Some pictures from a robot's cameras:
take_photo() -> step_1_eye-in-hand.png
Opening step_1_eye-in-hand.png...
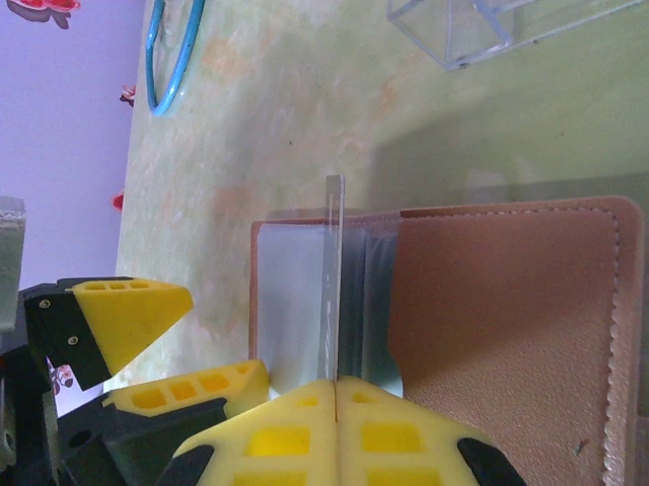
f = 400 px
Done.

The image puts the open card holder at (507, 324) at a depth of 91 mm.
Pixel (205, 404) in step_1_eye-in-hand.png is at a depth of 133 mm.
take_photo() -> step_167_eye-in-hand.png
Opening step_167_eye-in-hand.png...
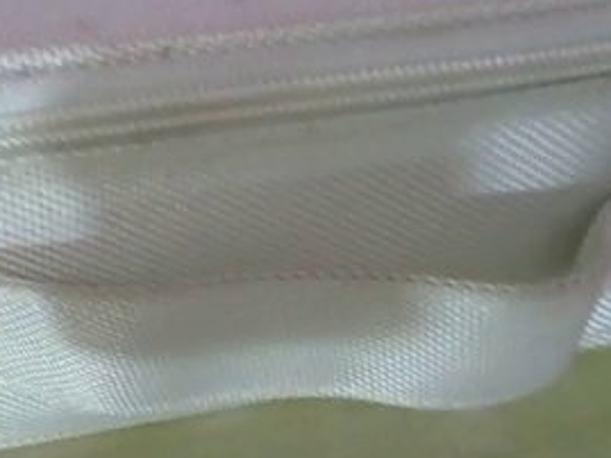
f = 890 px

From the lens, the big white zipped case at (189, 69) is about 127 mm away.
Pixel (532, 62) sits 141 mm from the camera.
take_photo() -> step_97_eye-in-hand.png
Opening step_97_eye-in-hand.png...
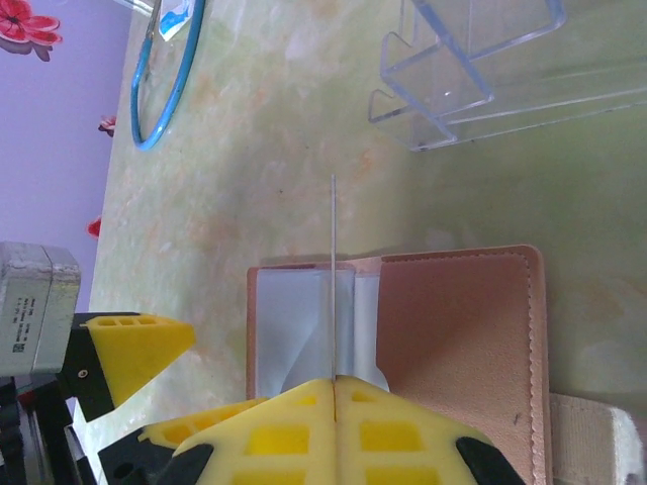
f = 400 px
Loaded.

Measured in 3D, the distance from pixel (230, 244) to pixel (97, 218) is 495 mm.
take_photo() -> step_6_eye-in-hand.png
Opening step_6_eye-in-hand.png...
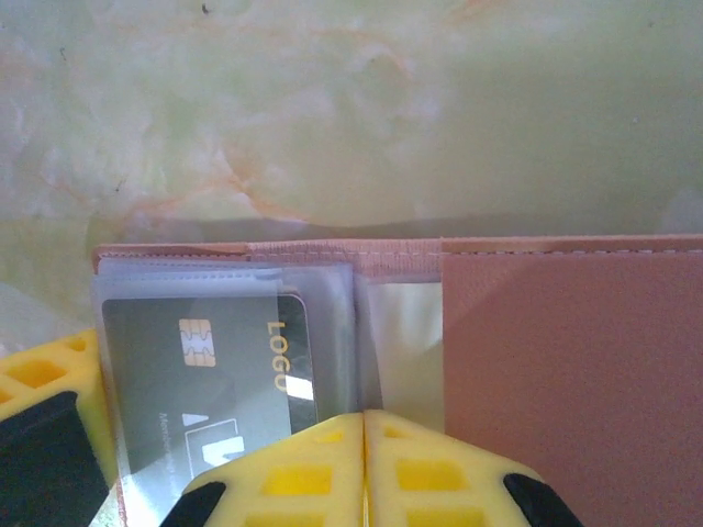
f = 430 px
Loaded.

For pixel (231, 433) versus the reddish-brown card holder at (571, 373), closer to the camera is the reddish-brown card holder at (571, 373).
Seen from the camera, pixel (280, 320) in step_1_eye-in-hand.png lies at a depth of 174 mm.
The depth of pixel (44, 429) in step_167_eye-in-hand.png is 174 mm.
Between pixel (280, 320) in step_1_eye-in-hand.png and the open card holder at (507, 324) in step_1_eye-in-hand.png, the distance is 104 mm.
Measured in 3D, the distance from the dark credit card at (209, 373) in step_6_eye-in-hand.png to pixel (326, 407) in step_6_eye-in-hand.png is 29 mm.
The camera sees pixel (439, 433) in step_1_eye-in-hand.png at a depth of 65 mm.
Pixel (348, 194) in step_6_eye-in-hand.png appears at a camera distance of 92 mm.
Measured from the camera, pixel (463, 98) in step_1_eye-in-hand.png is 114 mm away.
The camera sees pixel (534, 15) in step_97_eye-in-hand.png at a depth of 127 mm.
